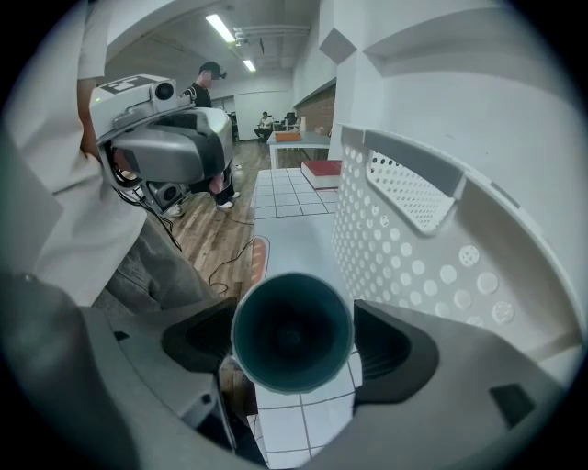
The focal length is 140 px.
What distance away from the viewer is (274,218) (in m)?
0.325

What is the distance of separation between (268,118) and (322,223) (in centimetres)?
563.0

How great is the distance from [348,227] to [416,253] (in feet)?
0.344

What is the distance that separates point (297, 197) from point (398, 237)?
1.091ft

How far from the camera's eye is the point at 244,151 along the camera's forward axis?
3.591m

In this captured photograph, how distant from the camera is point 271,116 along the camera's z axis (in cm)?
403.5

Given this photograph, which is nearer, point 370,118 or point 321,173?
point 321,173

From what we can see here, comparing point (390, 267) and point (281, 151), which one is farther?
point (281, 151)

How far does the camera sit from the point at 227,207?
1.553 metres

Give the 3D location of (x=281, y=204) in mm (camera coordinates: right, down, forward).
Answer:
(-33, -72, 368)

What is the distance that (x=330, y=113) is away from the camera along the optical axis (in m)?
1.484

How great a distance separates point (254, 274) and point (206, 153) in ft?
0.661

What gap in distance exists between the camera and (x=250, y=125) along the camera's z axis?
418.0cm

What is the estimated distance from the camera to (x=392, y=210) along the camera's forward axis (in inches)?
3.49

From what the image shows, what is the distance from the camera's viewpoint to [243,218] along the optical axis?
4.643 feet

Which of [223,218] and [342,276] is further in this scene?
[223,218]

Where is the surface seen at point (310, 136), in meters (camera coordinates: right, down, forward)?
(0.215, -1.176, 1.494)
